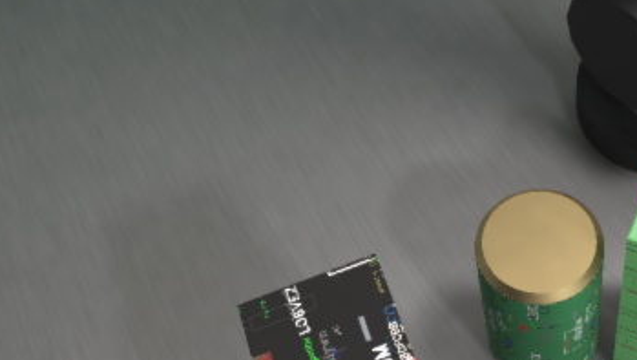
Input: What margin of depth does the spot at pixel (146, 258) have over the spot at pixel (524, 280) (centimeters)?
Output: ~19.7 centimetres
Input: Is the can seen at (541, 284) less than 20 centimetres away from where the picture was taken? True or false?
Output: False
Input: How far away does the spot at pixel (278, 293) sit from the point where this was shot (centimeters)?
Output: ~41.8 centimetres
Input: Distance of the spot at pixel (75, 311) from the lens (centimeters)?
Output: ~68.1 centimetres
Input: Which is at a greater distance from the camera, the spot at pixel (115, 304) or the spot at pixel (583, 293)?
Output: The spot at pixel (115, 304)
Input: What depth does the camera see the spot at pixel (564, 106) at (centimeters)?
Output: ~68.8 centimetres
